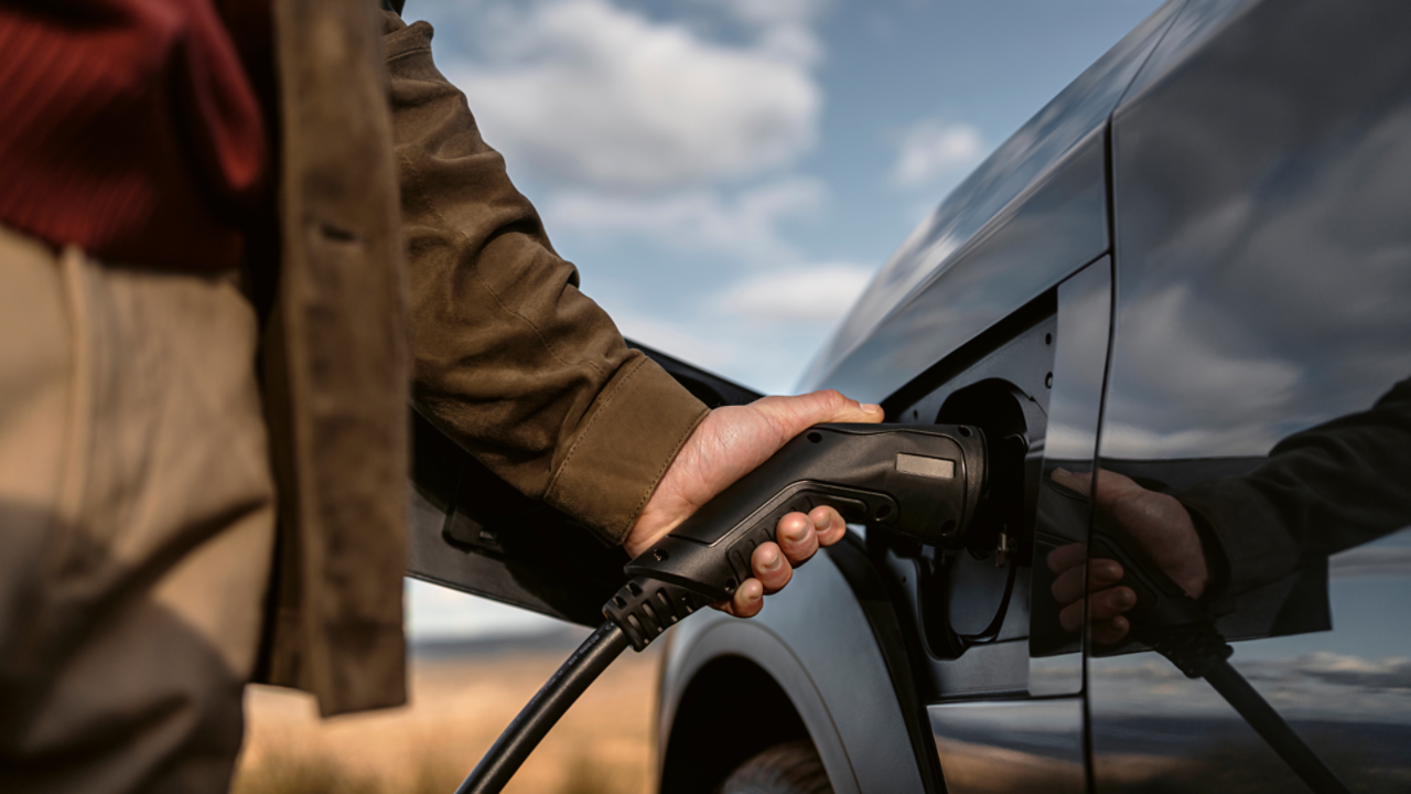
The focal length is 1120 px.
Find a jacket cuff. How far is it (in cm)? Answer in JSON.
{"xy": [625, 448], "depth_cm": 61.3}
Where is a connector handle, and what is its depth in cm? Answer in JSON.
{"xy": [807, 481], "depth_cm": 61.0}
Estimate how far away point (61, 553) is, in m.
0.320
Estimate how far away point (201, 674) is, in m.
0.347
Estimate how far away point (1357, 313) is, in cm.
36.4
